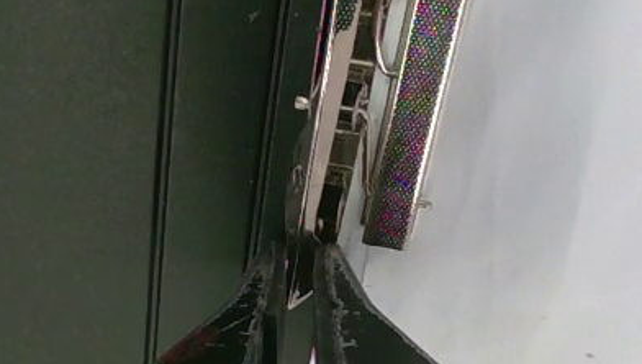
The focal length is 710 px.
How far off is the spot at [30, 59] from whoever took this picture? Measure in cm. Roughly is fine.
16 centimetres
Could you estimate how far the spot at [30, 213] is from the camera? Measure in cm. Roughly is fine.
18 centimetres
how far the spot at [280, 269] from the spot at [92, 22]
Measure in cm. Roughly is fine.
8 centimetres
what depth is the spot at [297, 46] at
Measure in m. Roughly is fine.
0.16 metres
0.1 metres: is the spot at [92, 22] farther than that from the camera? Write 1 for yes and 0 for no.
1
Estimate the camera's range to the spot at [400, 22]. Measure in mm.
161 millimetres
